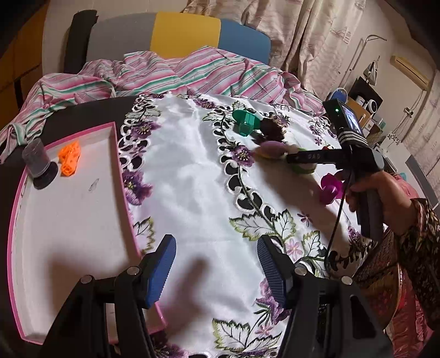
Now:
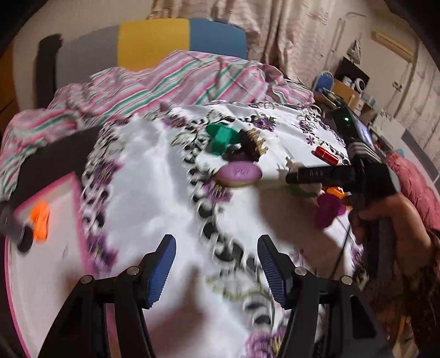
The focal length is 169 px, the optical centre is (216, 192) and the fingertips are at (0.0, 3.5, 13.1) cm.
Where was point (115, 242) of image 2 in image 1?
[149, 180]
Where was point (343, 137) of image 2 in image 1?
[335, 128]
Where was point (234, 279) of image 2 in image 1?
[253, 222]
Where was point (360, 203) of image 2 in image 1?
[351, 179]
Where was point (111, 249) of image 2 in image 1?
[145, 185]
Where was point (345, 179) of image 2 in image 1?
[337, 160]
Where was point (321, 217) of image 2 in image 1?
[323, 194]
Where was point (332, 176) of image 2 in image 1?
[326, 157]
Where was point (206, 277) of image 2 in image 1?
[230, 218]
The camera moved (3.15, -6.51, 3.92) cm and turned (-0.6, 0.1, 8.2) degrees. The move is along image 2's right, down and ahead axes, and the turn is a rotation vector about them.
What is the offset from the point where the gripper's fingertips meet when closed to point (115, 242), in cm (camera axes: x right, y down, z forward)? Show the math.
In image 1: (149, 180)
Lens distortion: too large to triangulate
Depth ≈ 16.9 cm
Right of the camera ≈ -12.0 cm
Down from the camera ≈ 5.9 cm
From the fingertips = (right, down, depth) − fingertips = (-12.0, 5.9, 16.9) − (0.0, 3.5, 13.1) = (-12.0, 2.4, 3.8) cm
If I closed now, would that point be between the fingertips? no
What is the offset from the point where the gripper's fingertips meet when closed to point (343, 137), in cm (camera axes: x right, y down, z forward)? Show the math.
In image 1: (335, 128)
Lens distortion: too large to triangulate
Depth ≈ 14.5 cm
Right of the camera ≈ 14.5 cm
Down from the camera ≈ -6.3 cm
From the fingertips = (right, down, depth) − fingertips = (14.5, -6.3, 14.5) − (0.0, 3.5, 13.1) = (14.5, -9.8, 1.4) cm
If I closed now, would that point be between the fingertips? no
